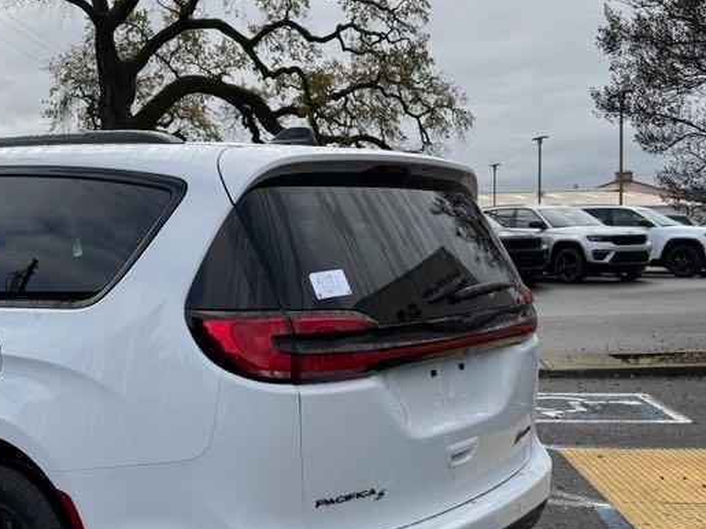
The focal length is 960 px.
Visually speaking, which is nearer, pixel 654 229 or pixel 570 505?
pixel 570 505

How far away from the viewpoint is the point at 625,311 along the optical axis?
15.5 meters

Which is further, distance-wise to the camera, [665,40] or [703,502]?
[665,40]

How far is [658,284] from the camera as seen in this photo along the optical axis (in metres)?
21.4

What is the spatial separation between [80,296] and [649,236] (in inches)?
860

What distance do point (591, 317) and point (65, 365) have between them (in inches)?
502

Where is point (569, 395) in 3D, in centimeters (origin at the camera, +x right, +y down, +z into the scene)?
(186, 114, 864)

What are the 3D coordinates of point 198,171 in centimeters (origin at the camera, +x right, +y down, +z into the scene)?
(-45, -27, 275)

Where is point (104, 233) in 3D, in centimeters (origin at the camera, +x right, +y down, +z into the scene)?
(-75, -9, 282)

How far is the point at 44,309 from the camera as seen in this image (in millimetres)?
2793

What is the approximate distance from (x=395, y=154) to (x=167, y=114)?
95.4 feet

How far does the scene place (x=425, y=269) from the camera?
3.06 metres

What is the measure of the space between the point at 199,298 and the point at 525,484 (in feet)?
4.74

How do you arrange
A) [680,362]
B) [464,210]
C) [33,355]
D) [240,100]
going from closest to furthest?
[33,355] → [464,210] → [680,362] → [240,100]

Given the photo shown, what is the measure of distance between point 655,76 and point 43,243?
28.3 ft

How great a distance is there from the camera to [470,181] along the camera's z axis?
369 centimetres

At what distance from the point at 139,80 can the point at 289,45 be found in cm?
529

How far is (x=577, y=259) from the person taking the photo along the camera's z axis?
2182 cm

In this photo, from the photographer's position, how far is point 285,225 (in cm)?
271

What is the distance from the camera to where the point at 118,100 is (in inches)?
1031

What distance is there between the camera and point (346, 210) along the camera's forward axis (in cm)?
292

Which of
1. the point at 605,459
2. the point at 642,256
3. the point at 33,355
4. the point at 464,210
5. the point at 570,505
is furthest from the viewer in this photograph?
the point at 642,256

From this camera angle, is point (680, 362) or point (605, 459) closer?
point (605, 459)
